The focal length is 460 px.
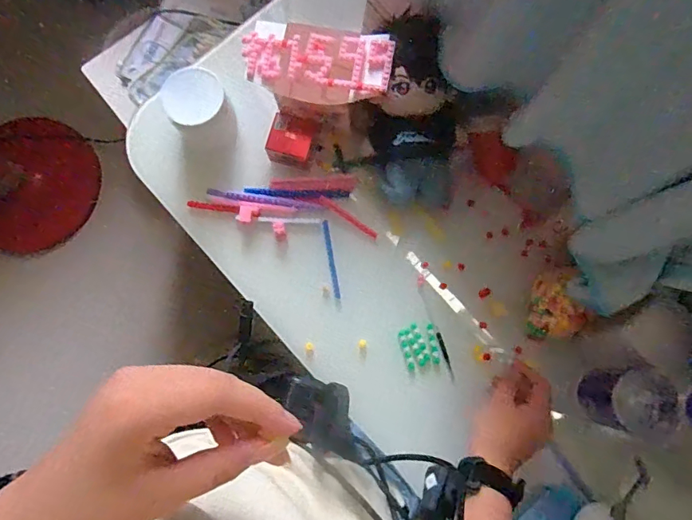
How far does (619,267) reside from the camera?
47.8 centimetres

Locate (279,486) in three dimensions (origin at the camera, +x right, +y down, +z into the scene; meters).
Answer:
(-0.046, 0.157, 0.321)

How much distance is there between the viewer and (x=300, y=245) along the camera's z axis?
598mm

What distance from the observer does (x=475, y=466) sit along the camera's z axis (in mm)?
443

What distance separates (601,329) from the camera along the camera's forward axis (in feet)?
1.611

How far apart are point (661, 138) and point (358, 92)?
309 millimetres

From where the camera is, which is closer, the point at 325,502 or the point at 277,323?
the point at 325,502

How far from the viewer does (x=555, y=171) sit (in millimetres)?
516

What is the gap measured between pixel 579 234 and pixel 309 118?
0.344 metres

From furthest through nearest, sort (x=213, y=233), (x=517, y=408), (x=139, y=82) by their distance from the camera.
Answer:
1. (x=139, y=82)
2. (x=213, y=233)
3. (x=517, y=408)

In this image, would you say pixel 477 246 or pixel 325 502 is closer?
pixel 325 502

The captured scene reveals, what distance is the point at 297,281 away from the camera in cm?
59.6

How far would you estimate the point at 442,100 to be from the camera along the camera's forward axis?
21.24 inches

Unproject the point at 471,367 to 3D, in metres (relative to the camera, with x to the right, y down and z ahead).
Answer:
(0.152, 0.130, 0.559)

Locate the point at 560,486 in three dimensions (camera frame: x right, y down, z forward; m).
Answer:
(0.231, 0.244, 0.498)

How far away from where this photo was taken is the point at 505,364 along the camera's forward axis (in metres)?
0.548

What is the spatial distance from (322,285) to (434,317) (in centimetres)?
14.7

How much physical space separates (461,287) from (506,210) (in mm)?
110

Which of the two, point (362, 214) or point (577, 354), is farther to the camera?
point (362, 214)

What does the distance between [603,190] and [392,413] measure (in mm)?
341

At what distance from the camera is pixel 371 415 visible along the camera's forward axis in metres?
0.554

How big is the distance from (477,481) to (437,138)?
377 mm

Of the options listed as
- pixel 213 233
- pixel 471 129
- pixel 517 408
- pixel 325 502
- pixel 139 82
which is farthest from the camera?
pixel 139 82
